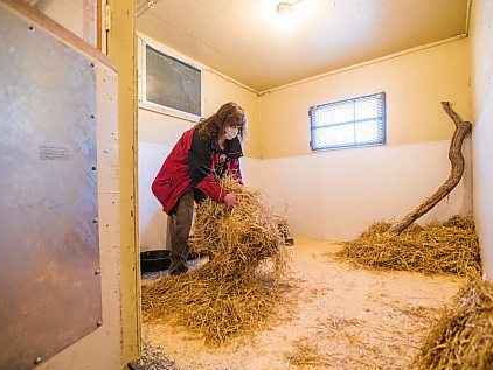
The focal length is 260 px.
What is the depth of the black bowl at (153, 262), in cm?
209.1
